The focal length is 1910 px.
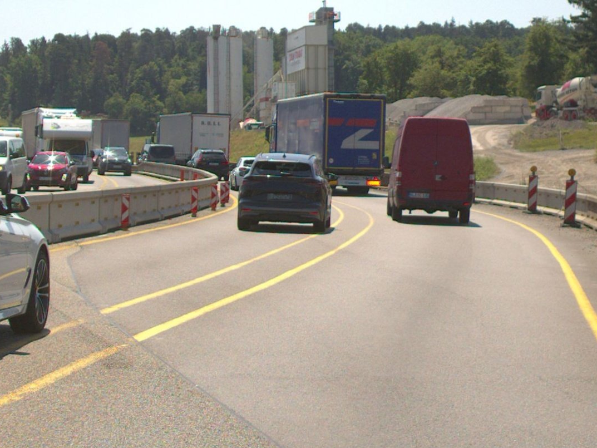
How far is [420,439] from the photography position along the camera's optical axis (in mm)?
10246

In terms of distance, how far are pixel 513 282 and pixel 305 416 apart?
14.0 m

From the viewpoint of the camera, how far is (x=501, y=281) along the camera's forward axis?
2483cm

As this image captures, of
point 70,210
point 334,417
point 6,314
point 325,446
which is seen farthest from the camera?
point 70,210

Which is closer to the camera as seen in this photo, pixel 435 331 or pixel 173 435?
pixel 173 435

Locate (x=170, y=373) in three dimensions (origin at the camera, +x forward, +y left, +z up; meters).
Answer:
(13.09, 0.88, -1.02)

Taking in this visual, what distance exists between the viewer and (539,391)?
12.9m

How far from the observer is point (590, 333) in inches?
695

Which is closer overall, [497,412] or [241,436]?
[241,436]

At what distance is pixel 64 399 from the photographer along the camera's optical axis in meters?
11.5

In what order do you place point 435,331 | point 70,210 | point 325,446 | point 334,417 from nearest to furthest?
point 325,446
point 334,417
point 435,331
point 70,210

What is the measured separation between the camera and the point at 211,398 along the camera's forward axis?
1167 centimetres

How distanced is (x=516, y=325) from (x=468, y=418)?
7031 mm

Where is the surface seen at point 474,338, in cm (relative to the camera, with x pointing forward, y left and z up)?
(1640, -152, -97)

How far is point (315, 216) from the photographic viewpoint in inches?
1496

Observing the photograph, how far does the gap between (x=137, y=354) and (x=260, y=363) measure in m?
1.01

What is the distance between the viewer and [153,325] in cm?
1626

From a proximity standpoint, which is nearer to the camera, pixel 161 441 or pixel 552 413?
pixel 161 441

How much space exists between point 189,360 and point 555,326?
5.42m

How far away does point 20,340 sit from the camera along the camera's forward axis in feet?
47.7

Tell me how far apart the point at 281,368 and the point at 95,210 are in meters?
19.9

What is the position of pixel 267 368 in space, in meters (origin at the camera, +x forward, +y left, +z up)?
(13.40, 0.22, -1.00)

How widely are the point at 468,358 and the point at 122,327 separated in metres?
3.07
